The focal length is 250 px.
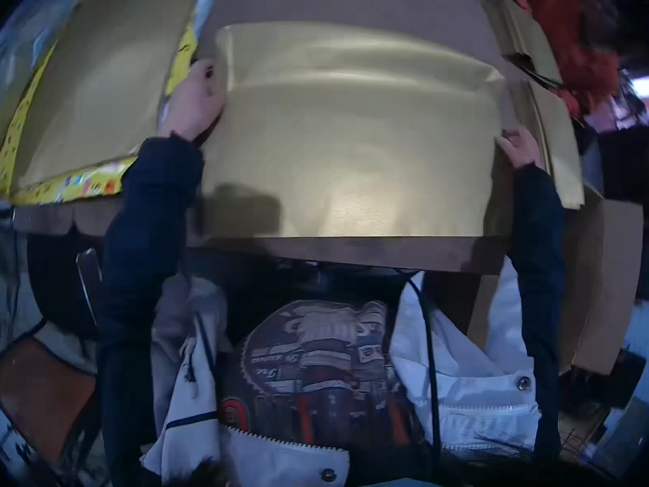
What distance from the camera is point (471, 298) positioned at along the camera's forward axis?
1.707ft

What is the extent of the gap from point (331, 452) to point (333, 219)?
268 millimetres

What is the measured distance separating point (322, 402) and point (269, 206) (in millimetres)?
241

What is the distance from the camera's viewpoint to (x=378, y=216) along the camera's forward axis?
33.5cm

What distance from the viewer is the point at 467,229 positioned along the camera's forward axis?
13.57 inches

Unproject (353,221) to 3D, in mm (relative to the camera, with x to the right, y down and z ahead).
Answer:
(39, -30, 332)

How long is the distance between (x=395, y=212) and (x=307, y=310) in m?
0.178

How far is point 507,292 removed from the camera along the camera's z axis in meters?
0.266

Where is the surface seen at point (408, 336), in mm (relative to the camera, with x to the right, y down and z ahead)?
(82, 89, 220)

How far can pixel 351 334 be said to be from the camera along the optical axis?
0.214m

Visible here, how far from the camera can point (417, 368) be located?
0.174 metres

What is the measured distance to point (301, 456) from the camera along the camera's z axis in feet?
0.402

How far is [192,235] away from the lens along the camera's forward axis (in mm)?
307

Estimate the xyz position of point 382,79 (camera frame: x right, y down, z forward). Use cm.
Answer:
(9.1, -25.4, 31.7)

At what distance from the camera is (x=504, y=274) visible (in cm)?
29.1
